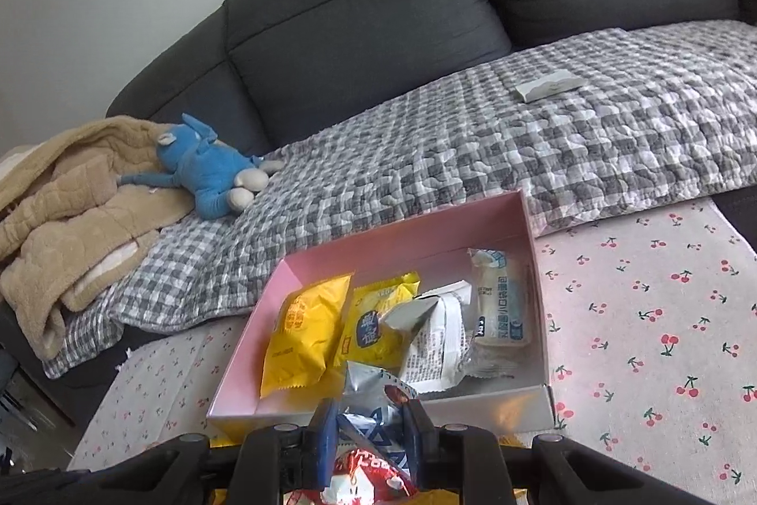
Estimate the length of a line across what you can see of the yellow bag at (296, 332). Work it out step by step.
Actual size: about 5.0 cm
Edges: (275, 326), (334, 345)
Size in the image = sqrt((334 - 275)^2 + (345 - 326)^2) = 62 px
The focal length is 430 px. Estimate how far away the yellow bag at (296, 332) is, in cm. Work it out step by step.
Depth = focal length * actual size / size in the image = 430 * 5.0 / 62 = 34.7 cm
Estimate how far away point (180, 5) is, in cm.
92.2
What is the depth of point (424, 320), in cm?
27.7
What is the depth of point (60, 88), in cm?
111.9
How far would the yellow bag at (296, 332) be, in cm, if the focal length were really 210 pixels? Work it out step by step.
Depth = focal length * actual size / size in the image = 210 * 5.0 / 62 = 16.9 cm
